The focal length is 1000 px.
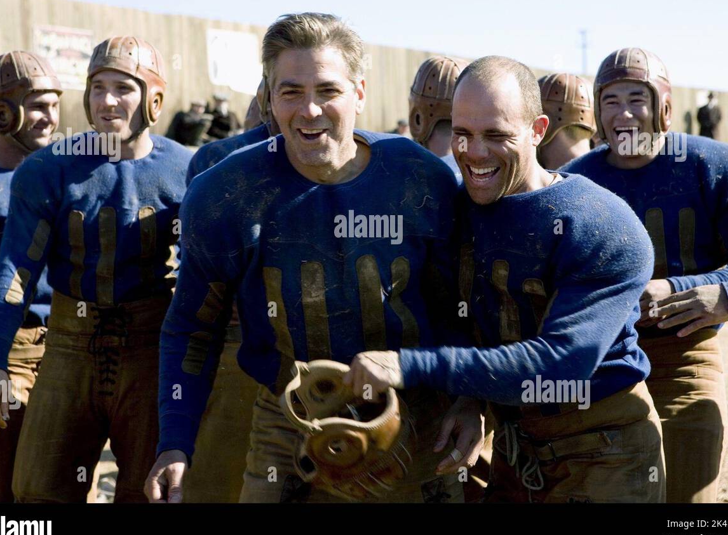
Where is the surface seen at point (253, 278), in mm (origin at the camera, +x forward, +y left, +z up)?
(3270, 361, -35)

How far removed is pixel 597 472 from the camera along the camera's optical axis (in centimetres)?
329

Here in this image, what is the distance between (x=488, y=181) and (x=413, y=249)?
1.08ft

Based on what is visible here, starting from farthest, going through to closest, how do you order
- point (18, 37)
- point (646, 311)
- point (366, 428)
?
point (18, 37), point (646, 311), point (366, 428)

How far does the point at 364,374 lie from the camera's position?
112 inches

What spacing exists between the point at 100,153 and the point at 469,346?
2.20 meters

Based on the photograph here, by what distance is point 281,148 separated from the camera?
3.36 meters

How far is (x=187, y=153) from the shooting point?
4936mm

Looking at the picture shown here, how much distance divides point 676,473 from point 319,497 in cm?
171

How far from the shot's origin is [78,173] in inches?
179

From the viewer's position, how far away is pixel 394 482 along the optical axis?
10.2ft

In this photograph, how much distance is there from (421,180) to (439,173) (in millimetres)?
83

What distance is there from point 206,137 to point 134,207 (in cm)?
1269

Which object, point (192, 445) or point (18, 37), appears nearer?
point (192, 445)

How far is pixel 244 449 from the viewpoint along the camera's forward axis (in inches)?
185

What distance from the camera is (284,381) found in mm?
3298

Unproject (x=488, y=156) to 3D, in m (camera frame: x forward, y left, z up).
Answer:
(3.11, -0.39, 0.35)

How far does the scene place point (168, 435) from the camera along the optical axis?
3227mm

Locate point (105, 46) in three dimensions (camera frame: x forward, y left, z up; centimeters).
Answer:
(478, 123, 106)

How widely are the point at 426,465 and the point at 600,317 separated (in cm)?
78

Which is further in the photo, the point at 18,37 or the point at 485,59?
the point at 18,37

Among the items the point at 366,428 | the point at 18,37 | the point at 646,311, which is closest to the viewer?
the point at 366,428
